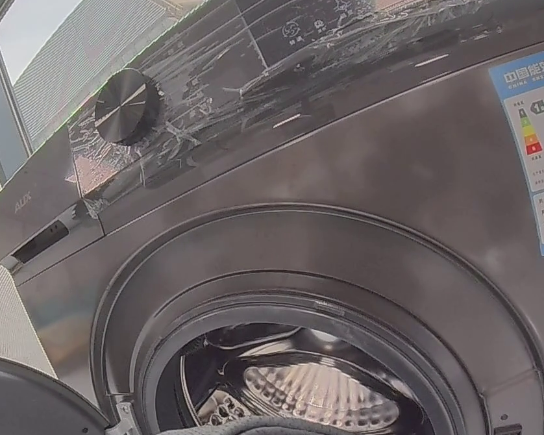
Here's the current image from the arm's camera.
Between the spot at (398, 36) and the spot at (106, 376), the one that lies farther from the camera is the spot at (106, 376).
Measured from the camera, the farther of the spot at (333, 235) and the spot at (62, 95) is the spot at (62, 95).
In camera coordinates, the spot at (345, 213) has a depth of 22.4 cm.
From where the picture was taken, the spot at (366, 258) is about 22.9 cm away.
